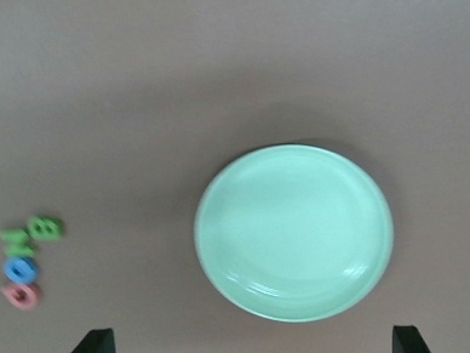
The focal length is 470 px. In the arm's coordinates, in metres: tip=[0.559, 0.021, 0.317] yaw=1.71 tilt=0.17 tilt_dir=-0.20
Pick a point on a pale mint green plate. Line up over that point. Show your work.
Pale mint green plate: at (294, 226)
Going straight down, the gripper lands at: (289, 135)
Gap right in the picture ≈ 0.005 m
Gap up in the picture ≈ -0.098 m
Picture right, in the arm's axes = (cos(yaw), sin(yaw)) = (cos(1.71), sin(1.71)) = (-0.139, 0.990)
Picture up, in the arm's axes = (-sin(yaw), cos(yaw)) = (-0.990, -0.139)
Move = gap right · picture right + gap up · picture up = 0.005 · (-0.139, 0.990) + (-0.098) · (-0.990, -0.139) = (0.096, 0.019) m
Goal = tip + move = (0.559, 0.021) + (0.096, 0.019) = (0.655, 0.040) m
Length of the move = √(0.096² + 0.019²) = 0.098 m
Lined up before the move (within 0.02 m)? 0.098 ≥ 0.02, so no
